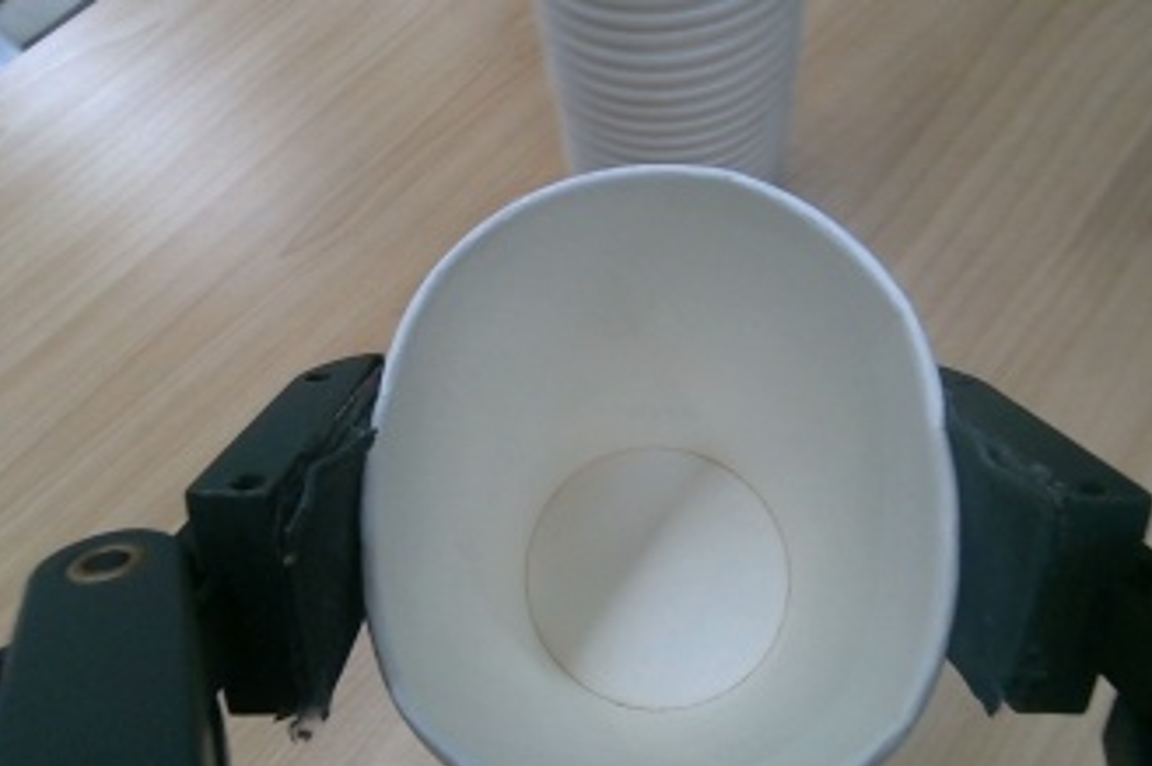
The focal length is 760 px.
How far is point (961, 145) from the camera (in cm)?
25.6
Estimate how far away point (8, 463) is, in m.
0.249
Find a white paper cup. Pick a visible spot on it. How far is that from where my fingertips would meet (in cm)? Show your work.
Where the fingertips would meet: pixel (649, 470), depth ~ 11.4 cm
White paper cup: pixel (660, 491), depth ~ 13.5 cm
Forward = object depth - fingertip depth = 13.5 - 11.4 = 2.1 cm
Right of the fingertips ~ 0.4 cm
Down from the fingertips ~ 0.5 cm
Straight-line distance = sqrt(forward**2 + right**2 + down**2) = sqrt(2.1**2 + 0.4**2 + 0.5**2) = 2.2 cm
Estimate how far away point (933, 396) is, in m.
0.091
